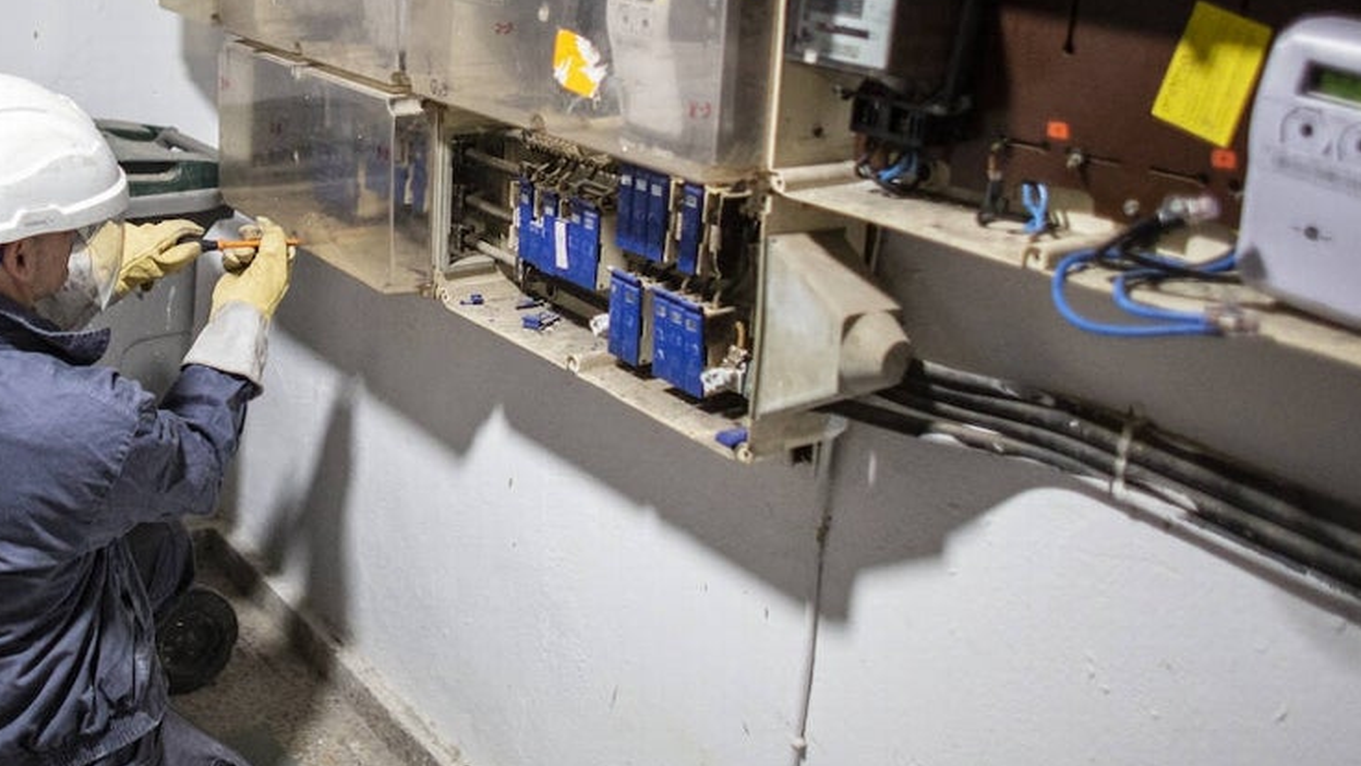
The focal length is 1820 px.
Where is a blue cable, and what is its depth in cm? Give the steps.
Location: (1120, 327)
Edges: (1053, 283), (1219, 331)
Size in the image = √((1219 − 1053)² + (331 − 283)²) = 173 px
Physical size ≈ 13.0 cm
Depth = focal length × physical size / size in the image = 1820 × 13.0 / 173 = 136.8 cm
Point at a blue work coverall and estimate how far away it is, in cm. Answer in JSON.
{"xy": [58, 595], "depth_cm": 213.1}
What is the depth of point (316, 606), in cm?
279.7
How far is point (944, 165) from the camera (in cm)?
165.2
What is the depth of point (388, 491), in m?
2.579
